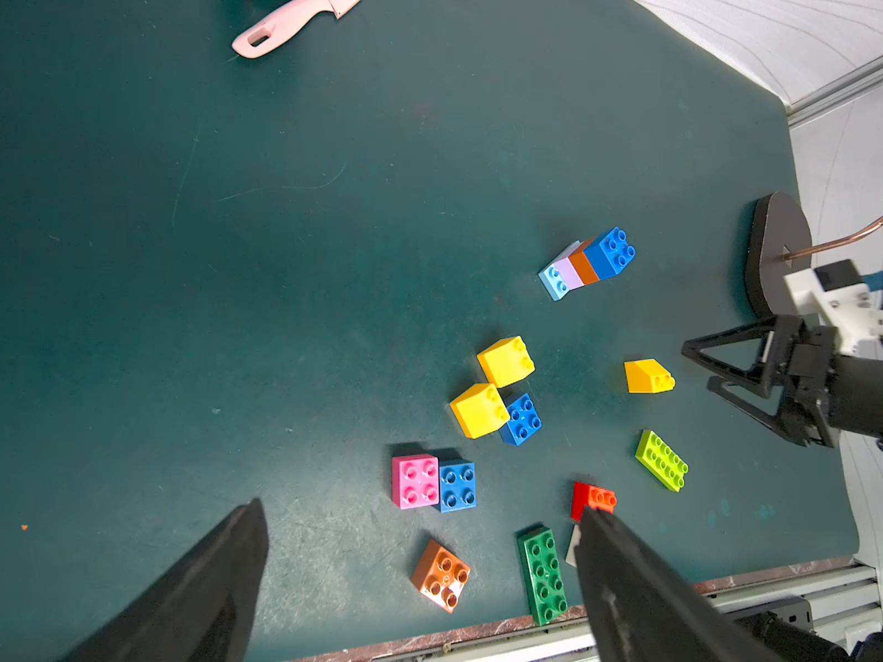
Along the gripper's pointing direction, the orange brick at (x=441, y=575) lies ahead of the fingertips by 0.10 m.
The pink knife lies ahead of the gripper tips, along the gripper axis, by 0.28 m.
For a straight-on approach to the pink knife, shift the end effector 0.13 m left and 0.14 m up.
The orange brick at (x=441, y=575) lies to the gripper's right.
Relative to where the jaws point in the wrist view, the orange brick at (x=441, y=575) is 0.19 m down.
